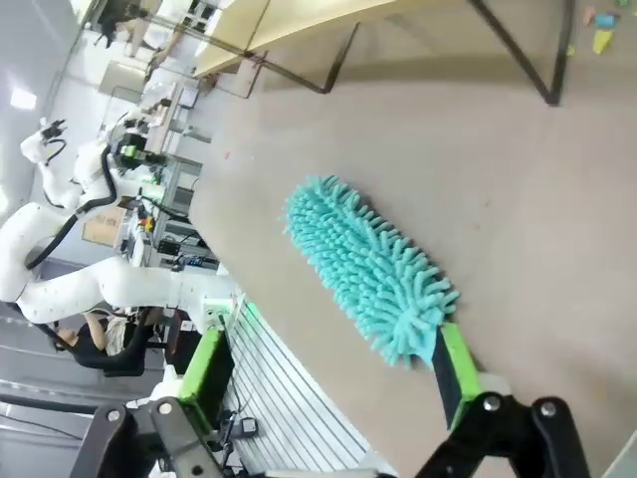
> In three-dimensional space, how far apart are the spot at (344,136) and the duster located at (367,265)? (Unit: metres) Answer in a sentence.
The distance is about 0.227 meters.
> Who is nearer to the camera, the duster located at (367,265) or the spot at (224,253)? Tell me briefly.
The duster located at (367,265), by the look of it.
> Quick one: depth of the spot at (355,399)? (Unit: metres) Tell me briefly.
Looks like 0.401 meters.
